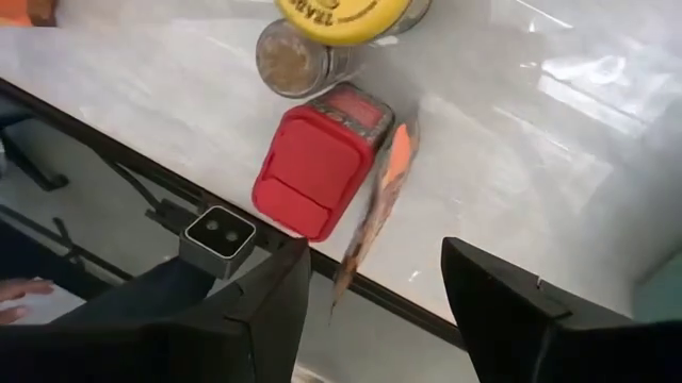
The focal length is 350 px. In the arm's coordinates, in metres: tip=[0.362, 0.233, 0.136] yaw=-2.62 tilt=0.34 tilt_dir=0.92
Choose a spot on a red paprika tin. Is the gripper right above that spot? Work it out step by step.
Red paprika tin: pixel (319, 160)
Spot straight below the gripper: (429, 126)
Error right in the picture ≈ -0.043 m
Error up in the picture ≈ 0.004 m
Picture right, in the arm's axes = (cos(yaw), sin(yaw)) = (cos(-2.62), sin(-2.62)) = (-0.867, -0.498)
Picture up, in the arm's axes = (-sin(yaw), cos(yaw)) = (0.498, -0.867)
Move = error right * picture right + error up * picture up = -0.043 * (-0.867, -0.498) + 0.004 * (0.498, -0.867) = (0.039, 0.018) m
New position = tip + move = (0.362, 0.233) + (0.039, 0.018) = (0.401, 0.251) m
Distance to move = sqrt(0.039^2 + 0.018^2) = 0.043 m
Lined up (within 0.02 m)? 0.043 >= 0.02, so no
